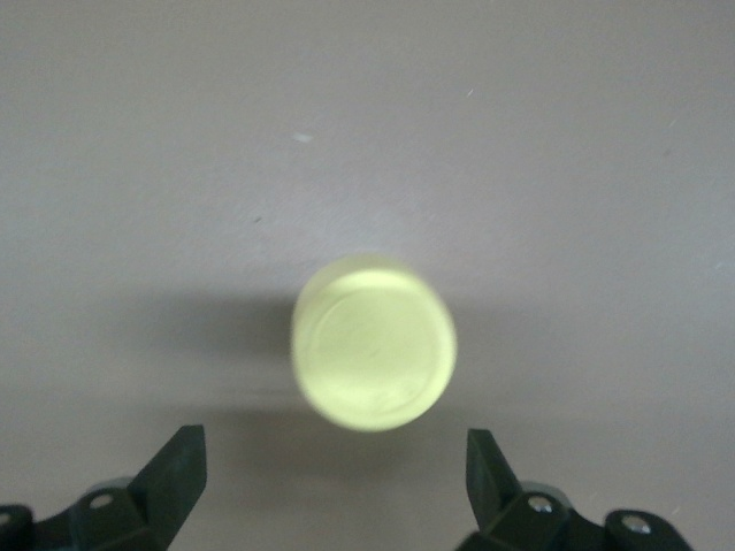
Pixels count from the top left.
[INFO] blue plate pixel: blue plate not found
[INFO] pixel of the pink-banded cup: no pink-banded cup visible
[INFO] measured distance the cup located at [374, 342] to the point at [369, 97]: 0.144m
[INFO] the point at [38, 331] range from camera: 0.227m
